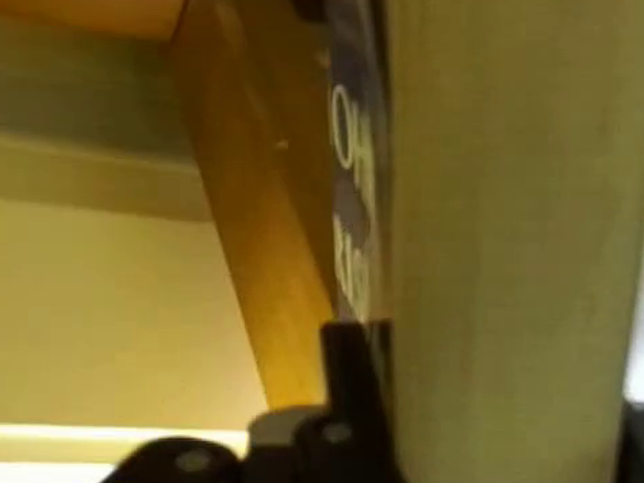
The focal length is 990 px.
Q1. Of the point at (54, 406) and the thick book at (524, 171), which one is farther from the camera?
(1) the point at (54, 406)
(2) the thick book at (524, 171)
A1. 1

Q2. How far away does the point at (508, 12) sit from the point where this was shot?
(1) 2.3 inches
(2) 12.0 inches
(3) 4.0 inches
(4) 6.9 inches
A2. 3

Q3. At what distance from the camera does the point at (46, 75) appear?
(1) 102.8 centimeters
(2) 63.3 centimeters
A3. 2

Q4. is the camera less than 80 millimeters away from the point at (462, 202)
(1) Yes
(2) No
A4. 2

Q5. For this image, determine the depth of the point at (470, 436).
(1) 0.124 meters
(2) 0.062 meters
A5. 1

